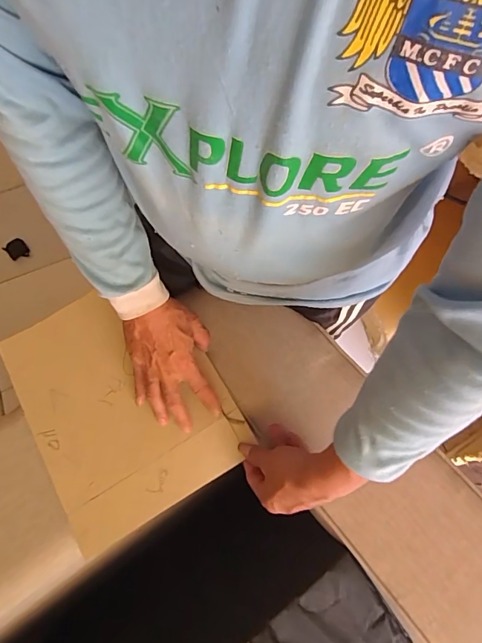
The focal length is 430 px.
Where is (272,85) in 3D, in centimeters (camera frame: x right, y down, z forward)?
(1.4, -10.9, 19.9)

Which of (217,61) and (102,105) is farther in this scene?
(102,105)

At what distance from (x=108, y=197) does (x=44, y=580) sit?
0.47 metres

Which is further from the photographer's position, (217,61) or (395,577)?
(395,577)

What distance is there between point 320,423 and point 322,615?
8.66 inches

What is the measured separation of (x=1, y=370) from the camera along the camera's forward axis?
1.36 meters

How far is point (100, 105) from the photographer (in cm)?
26.0

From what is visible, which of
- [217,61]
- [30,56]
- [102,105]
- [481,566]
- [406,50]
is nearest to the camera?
[406,50]

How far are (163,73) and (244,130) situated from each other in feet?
0.16

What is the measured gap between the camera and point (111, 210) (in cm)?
42.9

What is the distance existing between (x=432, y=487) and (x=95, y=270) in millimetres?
473

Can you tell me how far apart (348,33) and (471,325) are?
20.2 centimetres

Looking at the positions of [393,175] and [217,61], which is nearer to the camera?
[217,61]

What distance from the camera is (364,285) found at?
50.4 centimetres

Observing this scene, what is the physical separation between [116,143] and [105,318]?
1.214 ft

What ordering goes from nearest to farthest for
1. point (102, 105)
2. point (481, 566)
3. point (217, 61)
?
point (217, 61)
point (102, 105)
point (481, 566)

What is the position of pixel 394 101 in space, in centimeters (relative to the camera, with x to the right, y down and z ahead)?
(6.6, -9.4, 18.4)

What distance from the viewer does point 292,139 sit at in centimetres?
21.8

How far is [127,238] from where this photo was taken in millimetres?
450

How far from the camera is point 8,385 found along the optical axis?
133.5 centimetres

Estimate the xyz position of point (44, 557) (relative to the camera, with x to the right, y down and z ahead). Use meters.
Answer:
(-0.244, 0.292, 0.527)

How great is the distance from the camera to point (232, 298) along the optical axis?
21.76 inches

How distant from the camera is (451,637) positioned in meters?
0.47
